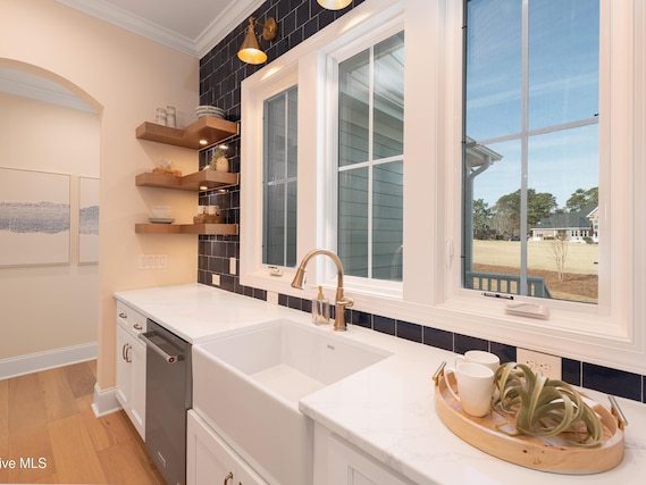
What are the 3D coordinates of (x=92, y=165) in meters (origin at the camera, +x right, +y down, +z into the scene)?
(-2.40, -0.80, 3.12)

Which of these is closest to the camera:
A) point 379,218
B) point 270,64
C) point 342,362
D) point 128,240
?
point 342,362

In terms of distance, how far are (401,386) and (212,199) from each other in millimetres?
2110

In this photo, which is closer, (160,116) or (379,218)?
(379,218)

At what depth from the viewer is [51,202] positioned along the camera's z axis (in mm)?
2873

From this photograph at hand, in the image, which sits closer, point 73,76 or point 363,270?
point 363,270

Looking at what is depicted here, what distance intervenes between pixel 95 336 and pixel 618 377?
396 centimetres

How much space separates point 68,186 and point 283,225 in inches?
96.8

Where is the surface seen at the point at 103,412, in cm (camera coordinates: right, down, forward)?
(-158, 122, 217)

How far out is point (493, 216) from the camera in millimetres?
1186

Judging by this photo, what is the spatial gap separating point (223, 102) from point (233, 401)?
218cm

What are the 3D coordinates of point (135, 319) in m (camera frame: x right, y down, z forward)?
(-1.16, 0.47, 1.86)

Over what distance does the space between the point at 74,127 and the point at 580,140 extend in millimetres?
3987

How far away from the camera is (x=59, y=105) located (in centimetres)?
295

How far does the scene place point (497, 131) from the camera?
3.87ft

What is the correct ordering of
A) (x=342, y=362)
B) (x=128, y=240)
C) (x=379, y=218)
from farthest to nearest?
(x=128, y=240), (x=379, y=218), (x=342, y=362)

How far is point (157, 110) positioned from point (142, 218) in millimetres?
858

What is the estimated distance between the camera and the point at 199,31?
96.8 inches

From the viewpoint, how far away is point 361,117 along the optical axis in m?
1.64

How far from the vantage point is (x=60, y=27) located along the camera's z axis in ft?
6.57

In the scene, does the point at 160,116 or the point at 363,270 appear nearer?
the point at 363,270

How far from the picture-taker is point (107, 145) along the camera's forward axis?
7.18 ft

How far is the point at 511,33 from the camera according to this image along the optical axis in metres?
1.16
